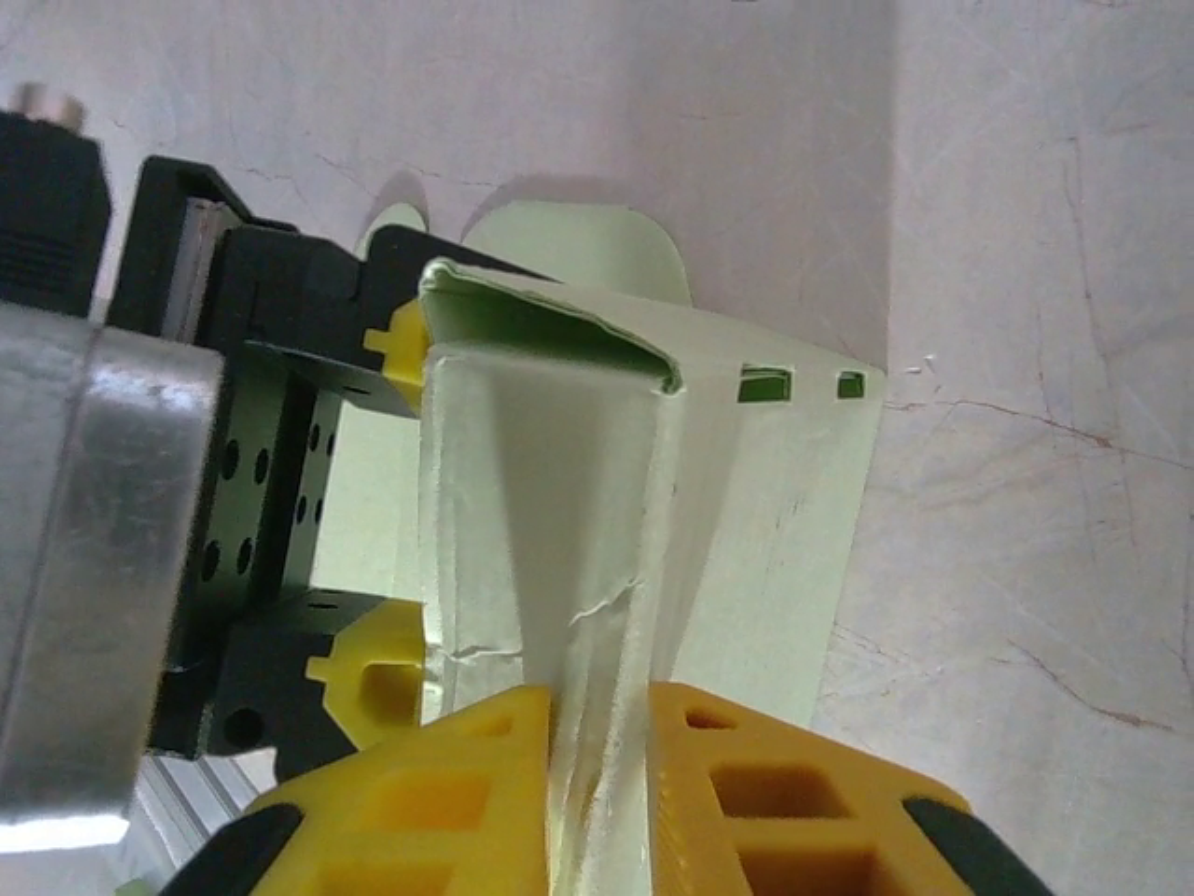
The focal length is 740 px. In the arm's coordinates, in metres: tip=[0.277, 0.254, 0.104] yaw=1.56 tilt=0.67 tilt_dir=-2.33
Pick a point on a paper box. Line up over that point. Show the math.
Paper box: pixel (765, 506)
Going straight down, the gripper lands at: (600, 727)
Offset right in the image ≈ 0.010 m
Offset up in the image ≈ 0.026 m
Image right, in the arm's axes = (cos(yaw), sin(yaw)) = (cos(1.56), sin(1.56)) = (0.011, 1.000)
Image up, in the arm's axes = (-sin(yaw), cos(yaw)) = (-1.000, 0.011)
Move = offset right × image right + offset up × image up = 0.010 × (0.011, 1.000) + 0.026 × (-1.000, 0.011) = (-0.026, 0.010) m
Goal = tip + move = (0.277, 0.254) + (-0.026, 0.010) = (0.251, 0.264) m
Distance to move = √((-0.026)² + 0.010²) = 0.028 m
Already lined up (within 0.02 m)? 0.028 ≥ 0.02, so no
